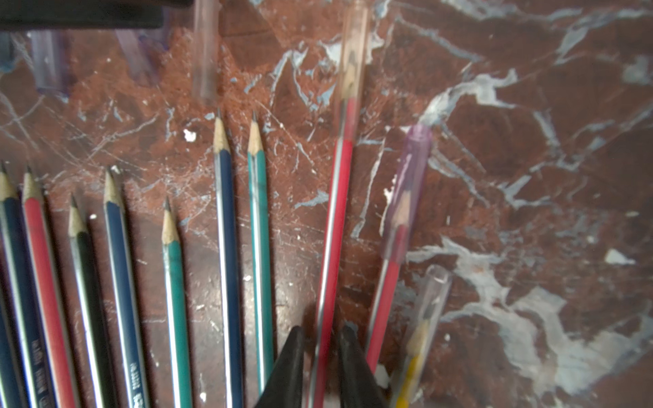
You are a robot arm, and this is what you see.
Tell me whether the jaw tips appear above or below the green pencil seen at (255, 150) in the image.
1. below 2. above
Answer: 1. below
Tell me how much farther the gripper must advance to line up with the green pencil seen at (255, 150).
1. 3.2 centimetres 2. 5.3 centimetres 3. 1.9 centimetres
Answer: 1. 3.2 centimetres
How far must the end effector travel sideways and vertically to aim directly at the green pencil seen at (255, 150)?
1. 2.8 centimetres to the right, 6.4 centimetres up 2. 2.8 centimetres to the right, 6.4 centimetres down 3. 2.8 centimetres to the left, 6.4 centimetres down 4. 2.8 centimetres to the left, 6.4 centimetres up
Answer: 4. 2.8 centimetres to the left, 6.4 centimetres up
